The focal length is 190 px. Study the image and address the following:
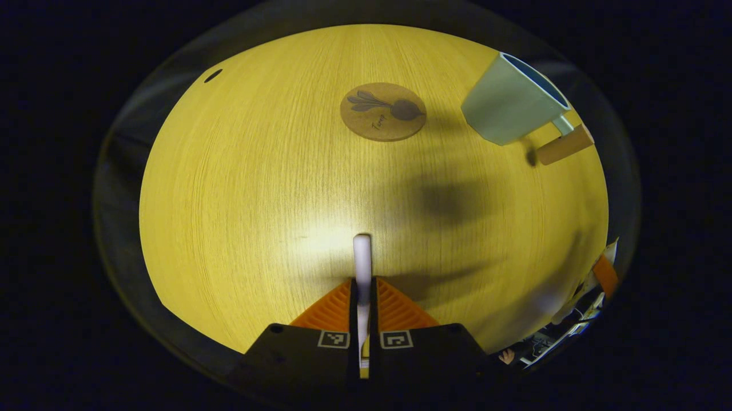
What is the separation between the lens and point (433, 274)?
147 mm

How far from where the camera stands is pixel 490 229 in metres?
0.15

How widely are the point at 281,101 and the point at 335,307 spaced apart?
234 mm

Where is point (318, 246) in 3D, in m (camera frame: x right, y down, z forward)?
(-0.042, 0.036, 0.148)

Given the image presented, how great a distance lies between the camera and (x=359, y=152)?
0.500 ft

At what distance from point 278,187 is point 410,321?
15.8cm

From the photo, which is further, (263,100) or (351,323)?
(263,100)

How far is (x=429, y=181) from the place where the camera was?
0.493ft

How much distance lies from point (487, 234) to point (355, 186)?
13.4 centimetres

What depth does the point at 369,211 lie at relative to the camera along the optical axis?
5.91 inches

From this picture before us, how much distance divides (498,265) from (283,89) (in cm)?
33.3

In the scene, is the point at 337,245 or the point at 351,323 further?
the point at 337,245

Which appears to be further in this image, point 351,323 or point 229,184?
point 229,184

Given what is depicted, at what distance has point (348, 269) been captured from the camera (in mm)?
147

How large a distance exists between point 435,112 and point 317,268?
20.4 cm

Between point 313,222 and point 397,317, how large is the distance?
0.10 meters

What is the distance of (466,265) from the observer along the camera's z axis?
0.15m

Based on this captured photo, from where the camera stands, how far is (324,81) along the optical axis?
16.0cm

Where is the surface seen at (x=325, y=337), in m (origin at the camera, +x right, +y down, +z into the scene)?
(-0.020, 0.068, 0.064)

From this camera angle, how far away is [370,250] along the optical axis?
5.56 inches

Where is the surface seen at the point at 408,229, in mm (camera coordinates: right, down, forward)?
(34, 19, 149)
